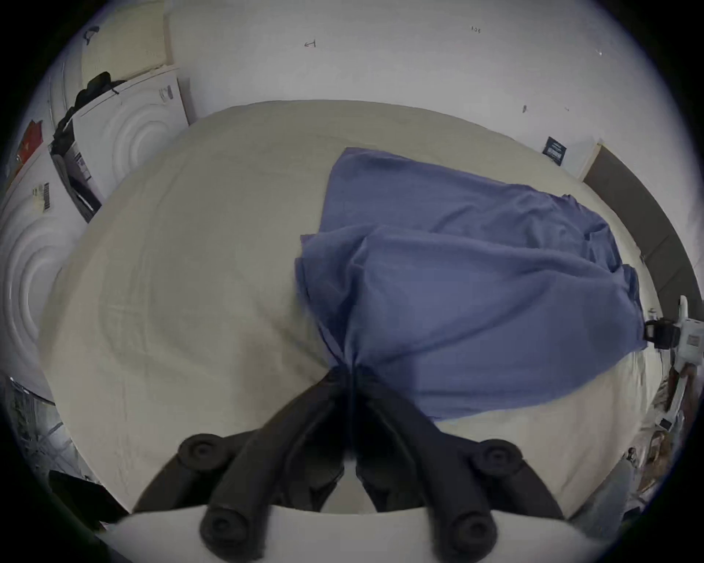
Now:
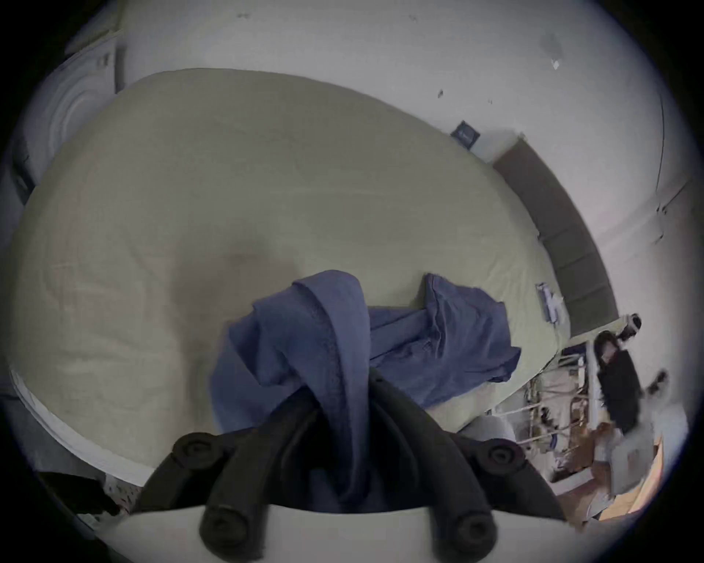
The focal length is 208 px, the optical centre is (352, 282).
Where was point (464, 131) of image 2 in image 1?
[553, 147]
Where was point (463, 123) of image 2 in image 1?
[550, 139]
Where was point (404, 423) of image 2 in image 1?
on the gripper
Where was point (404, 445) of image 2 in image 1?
on the gripper
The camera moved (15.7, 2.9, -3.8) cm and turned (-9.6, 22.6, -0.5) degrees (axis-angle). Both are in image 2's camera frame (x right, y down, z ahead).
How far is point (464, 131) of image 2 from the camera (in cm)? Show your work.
Match in image 1: (553, 147)
Lens distortion: too large to triangulate
Estimated depth ≈ 87.9 cm
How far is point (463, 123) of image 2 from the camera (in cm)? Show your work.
Match in image 1: (550, 139)
Lens distortion: too large to triangulate
Estimated depth ≈ 83.3 cm
